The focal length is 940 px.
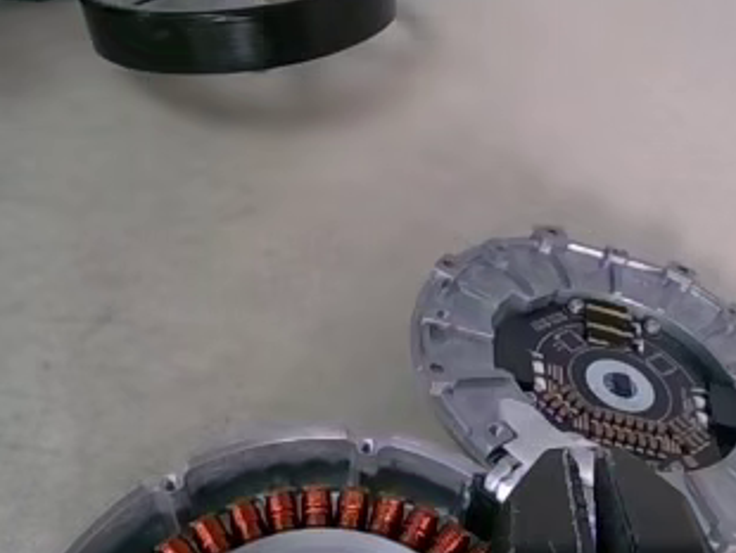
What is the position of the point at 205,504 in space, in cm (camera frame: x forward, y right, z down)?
(15.6, -2.7, 3.8)

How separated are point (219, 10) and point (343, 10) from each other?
29 millimetres

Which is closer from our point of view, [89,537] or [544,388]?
[89,537]

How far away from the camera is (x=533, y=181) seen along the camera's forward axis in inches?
9.65

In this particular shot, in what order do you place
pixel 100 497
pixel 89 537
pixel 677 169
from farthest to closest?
pixel 677 169, pixel 100 497, pixel 89 537

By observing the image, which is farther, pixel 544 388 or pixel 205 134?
pixel 205 134

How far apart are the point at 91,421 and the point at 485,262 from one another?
0.09 meters

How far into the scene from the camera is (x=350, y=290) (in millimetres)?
217

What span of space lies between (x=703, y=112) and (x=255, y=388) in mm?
158

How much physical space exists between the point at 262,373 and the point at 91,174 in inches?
2.96

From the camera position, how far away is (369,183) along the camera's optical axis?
242 millimetres

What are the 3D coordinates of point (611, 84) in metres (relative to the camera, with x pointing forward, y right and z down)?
(0.276, 0.072, -0.057)

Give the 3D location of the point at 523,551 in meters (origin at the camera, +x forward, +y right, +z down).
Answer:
(0.075, 0.013, 0.023)

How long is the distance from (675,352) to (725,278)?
0.117ft

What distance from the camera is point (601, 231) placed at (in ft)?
0.76

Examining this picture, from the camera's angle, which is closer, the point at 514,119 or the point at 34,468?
the point at 34,468

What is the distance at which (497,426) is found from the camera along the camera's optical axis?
16.0 cm

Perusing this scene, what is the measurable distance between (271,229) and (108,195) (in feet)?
0.13

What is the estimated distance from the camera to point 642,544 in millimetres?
74

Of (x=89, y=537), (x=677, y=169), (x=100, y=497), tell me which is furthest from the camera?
(x=677, y=169)

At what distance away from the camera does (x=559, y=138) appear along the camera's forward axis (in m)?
0.26

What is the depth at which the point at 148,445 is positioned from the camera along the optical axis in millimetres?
186

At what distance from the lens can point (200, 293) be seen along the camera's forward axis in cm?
21.4
